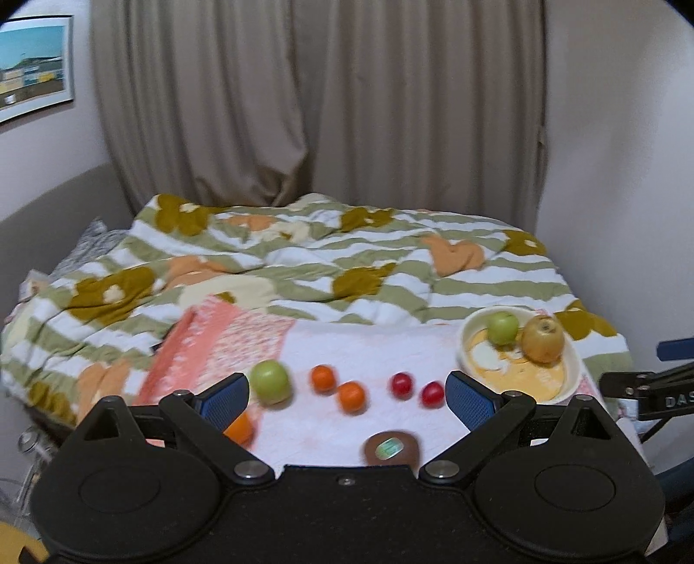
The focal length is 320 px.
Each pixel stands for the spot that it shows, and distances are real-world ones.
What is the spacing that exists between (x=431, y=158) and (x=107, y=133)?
1653 mm

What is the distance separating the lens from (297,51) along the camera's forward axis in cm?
107.0

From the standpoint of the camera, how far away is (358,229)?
4.011 ft

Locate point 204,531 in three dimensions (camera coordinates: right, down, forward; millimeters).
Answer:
(-25, 40, 42)

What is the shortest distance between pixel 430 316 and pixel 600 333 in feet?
1.439

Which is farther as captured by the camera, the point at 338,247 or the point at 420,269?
the point at 338,247

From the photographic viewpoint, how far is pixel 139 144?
124.9 cm

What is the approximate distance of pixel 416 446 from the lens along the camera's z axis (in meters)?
0.303

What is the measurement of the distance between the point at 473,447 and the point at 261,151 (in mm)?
1435

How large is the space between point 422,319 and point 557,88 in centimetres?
116.1

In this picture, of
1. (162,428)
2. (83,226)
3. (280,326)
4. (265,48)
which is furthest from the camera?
(83,226)

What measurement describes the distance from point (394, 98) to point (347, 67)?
251 mm

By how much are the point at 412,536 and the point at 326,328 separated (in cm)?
48.2

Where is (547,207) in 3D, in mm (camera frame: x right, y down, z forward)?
(895, -427, 1207)

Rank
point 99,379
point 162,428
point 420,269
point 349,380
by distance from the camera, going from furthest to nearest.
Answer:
point 420,269 → point 99,379 → point 349,380 → point 162,428

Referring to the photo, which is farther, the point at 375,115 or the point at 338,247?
the point at 375,115

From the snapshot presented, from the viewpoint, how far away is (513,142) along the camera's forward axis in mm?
1237

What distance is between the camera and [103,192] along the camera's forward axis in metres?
1.199

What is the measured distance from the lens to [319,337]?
1.621ft

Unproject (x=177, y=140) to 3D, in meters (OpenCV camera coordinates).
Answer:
(-0.812, -0.774, 1.256)

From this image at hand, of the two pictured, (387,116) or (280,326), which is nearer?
(280,326)

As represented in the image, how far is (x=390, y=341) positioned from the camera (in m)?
0.482

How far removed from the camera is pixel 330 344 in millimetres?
481
